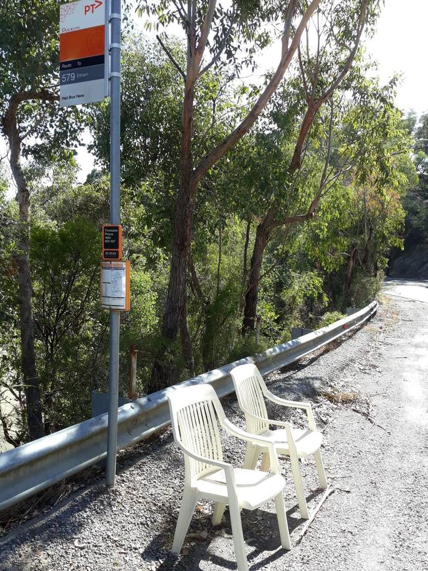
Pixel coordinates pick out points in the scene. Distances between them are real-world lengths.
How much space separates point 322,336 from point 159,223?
3.49 metres

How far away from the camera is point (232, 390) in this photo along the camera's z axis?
20.0 feet

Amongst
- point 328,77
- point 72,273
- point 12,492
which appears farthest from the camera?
point 328,77

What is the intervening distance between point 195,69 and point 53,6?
241cm

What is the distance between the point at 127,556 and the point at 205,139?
296 inches

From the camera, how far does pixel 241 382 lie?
14.6ft

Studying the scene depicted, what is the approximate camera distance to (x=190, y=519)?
348cm

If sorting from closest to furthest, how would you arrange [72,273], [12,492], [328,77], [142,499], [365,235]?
[12,492] < [142,499] < [72,273] < [328,77] < [365,235]

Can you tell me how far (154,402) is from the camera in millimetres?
4668

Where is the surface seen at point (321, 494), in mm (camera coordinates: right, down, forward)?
(859, 1682, 4496)

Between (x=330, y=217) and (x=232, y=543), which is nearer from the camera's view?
(x=232, y=543)

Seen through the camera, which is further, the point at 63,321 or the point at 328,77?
the point at 328,77

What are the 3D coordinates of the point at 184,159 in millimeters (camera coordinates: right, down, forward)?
(-428, -1797, 7996)

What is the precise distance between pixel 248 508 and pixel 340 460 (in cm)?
216

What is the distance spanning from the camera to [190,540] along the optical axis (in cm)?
369

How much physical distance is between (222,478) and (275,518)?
747 millimetres

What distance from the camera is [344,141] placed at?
13.1 m

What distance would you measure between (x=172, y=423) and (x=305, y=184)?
28.1ft

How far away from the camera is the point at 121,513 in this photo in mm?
3752

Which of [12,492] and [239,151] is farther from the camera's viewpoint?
[239,151]

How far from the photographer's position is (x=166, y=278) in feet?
39.2

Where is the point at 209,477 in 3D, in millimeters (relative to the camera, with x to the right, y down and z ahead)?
(-33, 1272, 3703)

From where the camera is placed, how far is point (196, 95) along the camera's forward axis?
9633 millimetres
